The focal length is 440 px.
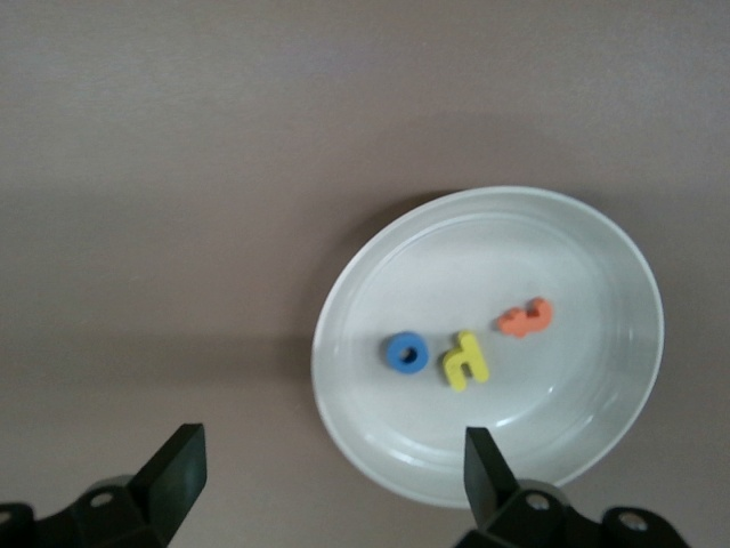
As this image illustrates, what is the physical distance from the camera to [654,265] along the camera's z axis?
26.1 centimetres

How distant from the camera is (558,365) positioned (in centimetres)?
27.4

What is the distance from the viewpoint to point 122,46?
0.217 metres

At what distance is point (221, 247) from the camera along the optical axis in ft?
0.816

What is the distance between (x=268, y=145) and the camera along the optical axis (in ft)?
0.766

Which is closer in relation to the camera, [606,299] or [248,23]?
[248,23]

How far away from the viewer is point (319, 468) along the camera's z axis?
29.5cm

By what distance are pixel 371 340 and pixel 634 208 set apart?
0.556ft

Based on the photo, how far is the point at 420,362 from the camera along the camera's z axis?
0.262 m

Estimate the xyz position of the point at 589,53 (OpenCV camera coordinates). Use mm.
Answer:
(114, -115, 225)

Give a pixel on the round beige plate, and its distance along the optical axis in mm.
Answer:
[593,445], 273 mm

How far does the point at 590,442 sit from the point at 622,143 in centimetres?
18.0

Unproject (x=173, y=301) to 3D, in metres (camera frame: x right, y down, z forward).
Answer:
(-0.113, 0.015, 0.257)

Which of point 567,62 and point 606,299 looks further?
point 606,299

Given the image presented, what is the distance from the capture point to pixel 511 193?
223 millimetres

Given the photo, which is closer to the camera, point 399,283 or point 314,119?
point 314,119

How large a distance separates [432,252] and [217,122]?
13.5 centimetres

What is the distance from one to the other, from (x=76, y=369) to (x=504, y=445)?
0.898 feet
